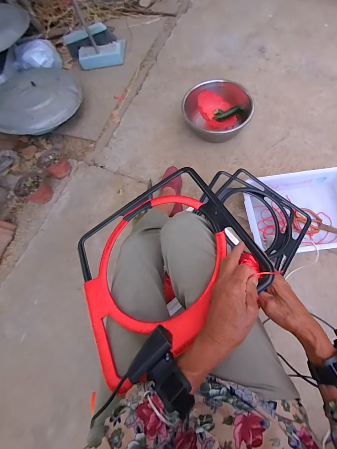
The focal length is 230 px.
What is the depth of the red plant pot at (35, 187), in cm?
99.8
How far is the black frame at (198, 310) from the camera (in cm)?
46.0
